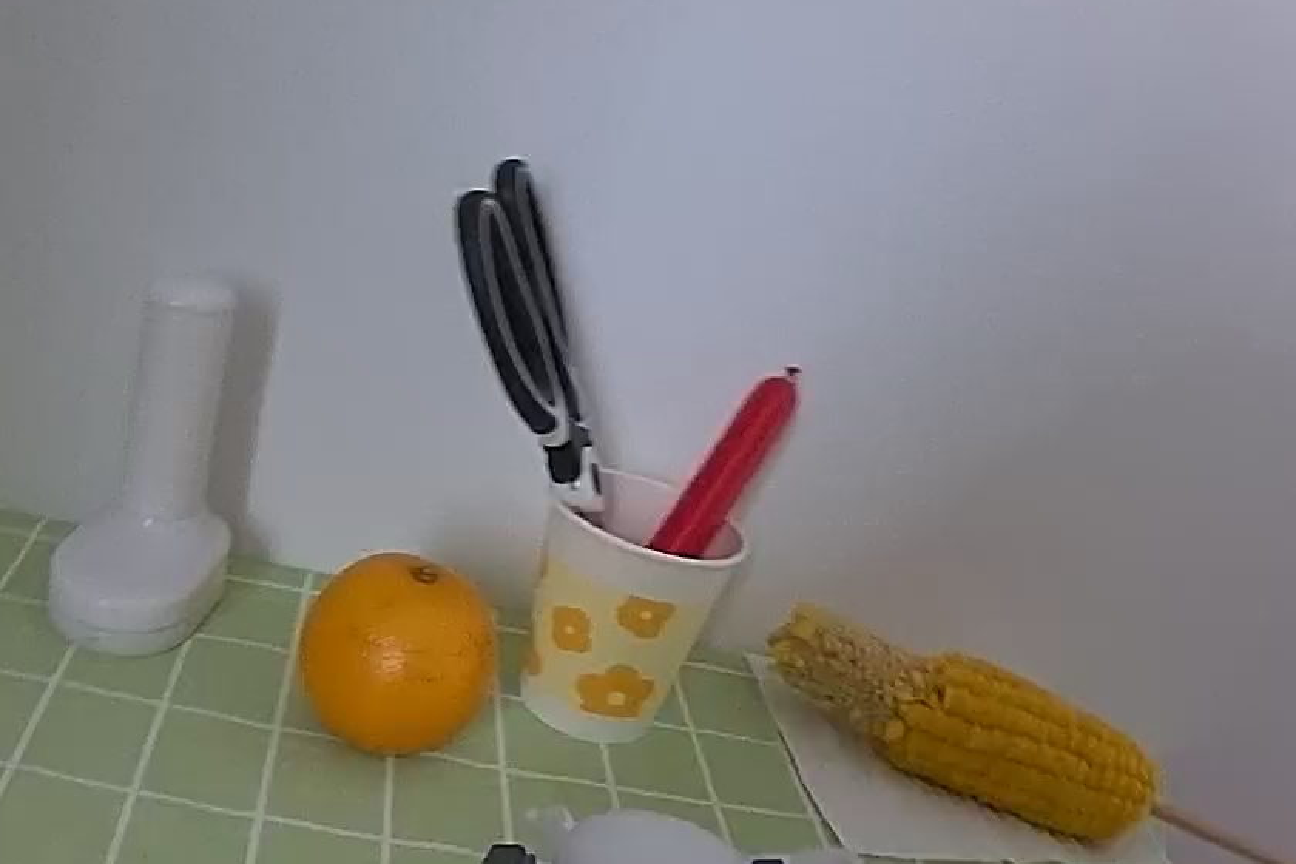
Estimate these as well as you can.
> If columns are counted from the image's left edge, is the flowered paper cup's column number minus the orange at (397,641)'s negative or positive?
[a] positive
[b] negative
[a]
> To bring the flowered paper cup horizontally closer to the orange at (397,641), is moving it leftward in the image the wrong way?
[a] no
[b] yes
[a]
